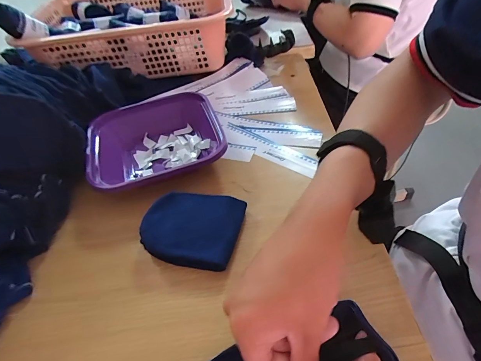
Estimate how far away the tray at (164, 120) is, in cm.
42.5
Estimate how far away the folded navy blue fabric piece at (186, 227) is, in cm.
33.2
